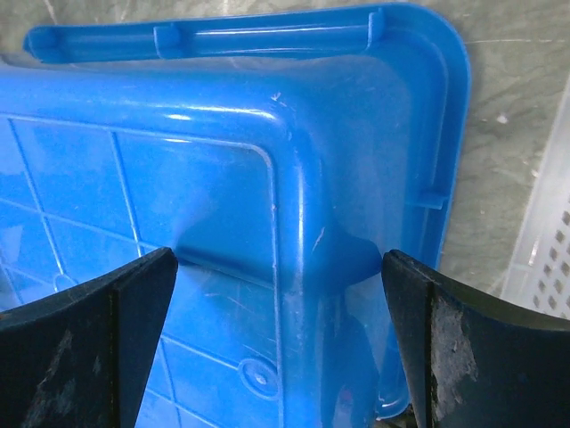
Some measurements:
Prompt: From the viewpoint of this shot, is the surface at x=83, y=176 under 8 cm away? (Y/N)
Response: N

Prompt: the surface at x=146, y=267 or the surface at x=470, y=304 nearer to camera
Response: the surface at x=470, y=304

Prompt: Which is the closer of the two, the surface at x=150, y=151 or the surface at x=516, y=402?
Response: the surface at x=516, y=402

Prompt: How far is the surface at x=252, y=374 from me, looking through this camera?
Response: roughly 15.7 cm

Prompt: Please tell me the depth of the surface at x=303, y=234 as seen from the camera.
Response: roughly 11.9 cm

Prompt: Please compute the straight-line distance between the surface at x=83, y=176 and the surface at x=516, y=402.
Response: roughly 17.5 cm

